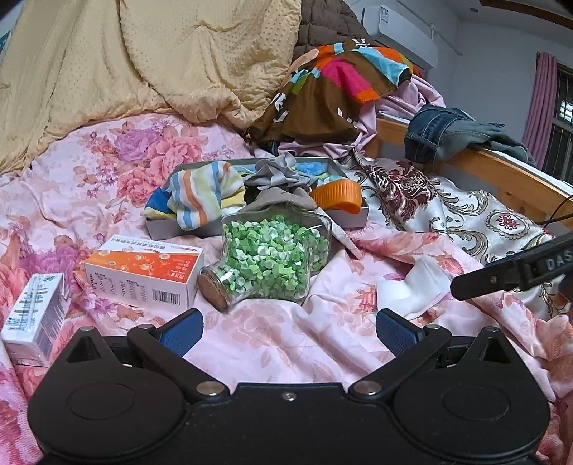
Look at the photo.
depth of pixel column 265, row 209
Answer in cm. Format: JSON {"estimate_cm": 34.4}
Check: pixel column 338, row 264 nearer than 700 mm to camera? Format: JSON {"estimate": true}
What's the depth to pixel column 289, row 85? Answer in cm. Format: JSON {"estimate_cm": 66.2}
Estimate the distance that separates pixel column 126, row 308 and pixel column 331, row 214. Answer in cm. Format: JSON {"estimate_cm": 30.2}
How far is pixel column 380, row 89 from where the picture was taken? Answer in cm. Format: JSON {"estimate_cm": 57.5}
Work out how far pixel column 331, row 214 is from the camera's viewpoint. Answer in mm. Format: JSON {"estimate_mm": 395}
